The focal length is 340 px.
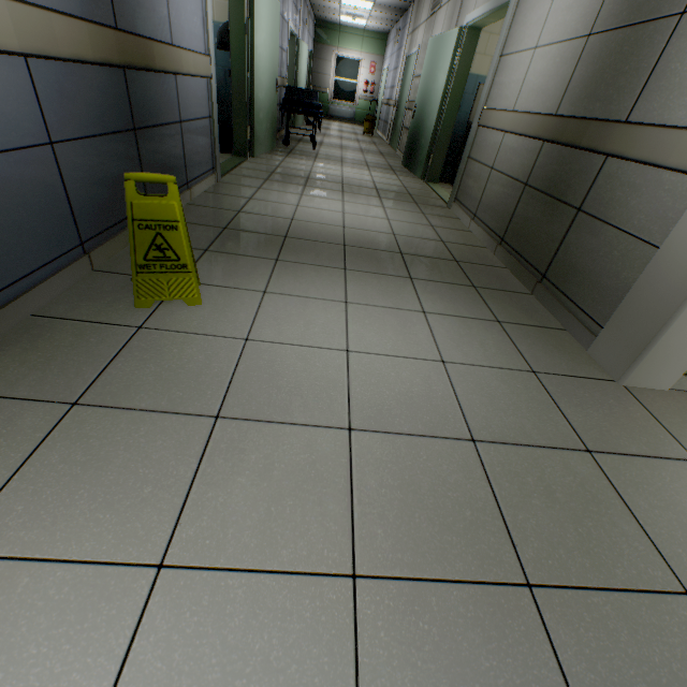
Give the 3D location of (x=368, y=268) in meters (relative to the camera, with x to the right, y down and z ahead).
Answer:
(0.19, -0.57, 2.61)

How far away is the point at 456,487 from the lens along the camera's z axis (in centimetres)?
119

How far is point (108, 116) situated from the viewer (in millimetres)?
2008

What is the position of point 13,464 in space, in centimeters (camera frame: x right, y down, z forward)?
(-99, 36, 103)

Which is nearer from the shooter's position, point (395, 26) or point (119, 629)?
point (119, 629)

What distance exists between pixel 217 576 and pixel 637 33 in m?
3.36

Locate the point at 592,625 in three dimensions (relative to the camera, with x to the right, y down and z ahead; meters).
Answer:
(0.66, 0.75, 0.91)

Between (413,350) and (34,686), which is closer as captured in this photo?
(34,686)

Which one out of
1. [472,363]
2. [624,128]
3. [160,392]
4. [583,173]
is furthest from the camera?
[583,173]

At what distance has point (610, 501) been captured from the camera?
1.24m

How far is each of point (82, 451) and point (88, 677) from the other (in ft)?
1.99

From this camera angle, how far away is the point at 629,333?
5.95 ft

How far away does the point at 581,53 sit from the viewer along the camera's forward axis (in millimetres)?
2467

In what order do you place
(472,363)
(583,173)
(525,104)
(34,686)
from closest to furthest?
(34,686) < (472,363) < (583,173) < (525,104)

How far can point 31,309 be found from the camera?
1594 millimetres

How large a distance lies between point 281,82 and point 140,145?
6603 millimetres

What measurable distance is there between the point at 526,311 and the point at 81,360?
259 centimetres

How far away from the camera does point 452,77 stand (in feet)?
17.1

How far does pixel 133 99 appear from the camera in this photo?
2.23 meters

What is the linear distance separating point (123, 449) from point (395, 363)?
117 centimetres

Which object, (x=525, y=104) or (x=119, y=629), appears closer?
(x=119, y=629)

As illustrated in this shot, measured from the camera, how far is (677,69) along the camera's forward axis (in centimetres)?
174

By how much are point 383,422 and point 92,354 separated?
1.25 metres
